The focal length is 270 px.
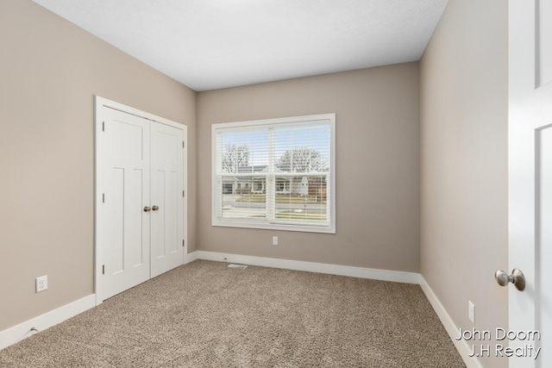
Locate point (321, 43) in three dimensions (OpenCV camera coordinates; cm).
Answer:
(49, -151, 288)

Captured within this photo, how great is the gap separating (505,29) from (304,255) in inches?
123

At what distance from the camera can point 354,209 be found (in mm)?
3529

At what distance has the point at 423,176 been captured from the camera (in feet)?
10.2

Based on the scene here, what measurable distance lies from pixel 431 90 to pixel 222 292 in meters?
3.08

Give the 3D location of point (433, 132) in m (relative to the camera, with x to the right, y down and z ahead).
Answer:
(1.55, -0.51, 2.65)

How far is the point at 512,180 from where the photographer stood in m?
0.92

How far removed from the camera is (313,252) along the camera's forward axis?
373 centimetres

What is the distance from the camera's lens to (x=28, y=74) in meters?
2.19

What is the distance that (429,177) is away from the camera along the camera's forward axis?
279cm

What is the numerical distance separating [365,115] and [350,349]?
2.66 metres

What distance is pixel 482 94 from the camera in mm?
1581

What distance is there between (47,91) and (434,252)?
3.85 m

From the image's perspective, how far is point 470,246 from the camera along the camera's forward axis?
1771 millimetres

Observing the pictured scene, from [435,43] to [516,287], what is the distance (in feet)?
8.18

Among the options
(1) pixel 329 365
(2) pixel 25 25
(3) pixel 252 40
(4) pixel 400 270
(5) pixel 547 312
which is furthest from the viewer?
(4) pixel 400 270

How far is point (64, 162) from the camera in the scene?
8.03 feet

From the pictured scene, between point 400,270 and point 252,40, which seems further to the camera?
point 400,270

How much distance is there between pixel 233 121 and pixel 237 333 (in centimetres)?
296

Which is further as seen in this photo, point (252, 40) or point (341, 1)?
point (252, 40)

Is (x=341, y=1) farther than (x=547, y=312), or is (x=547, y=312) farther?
(x=341, y=1)

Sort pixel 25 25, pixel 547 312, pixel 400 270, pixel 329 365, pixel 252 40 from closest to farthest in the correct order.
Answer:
pixel 547 312, pixel 329 365, pixel 25 25, pixel 252 40, pixel 400 270

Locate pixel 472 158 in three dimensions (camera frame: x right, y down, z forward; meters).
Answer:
(1.26, -0.17, 1.73)
